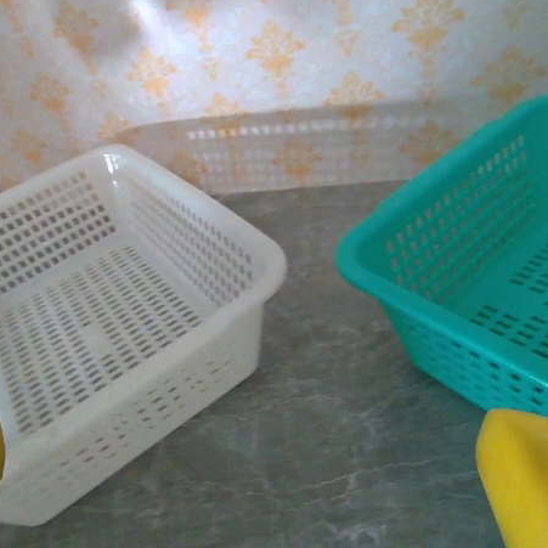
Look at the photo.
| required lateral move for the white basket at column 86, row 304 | Left. |
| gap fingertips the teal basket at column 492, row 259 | 35.6 cm. |
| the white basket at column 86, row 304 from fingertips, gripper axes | Left: 15.5 cm, down: 18.5 cm, forward: 34.0 cm. |
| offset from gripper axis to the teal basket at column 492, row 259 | Right: 20.5 cm, down: 10.0 cm. |
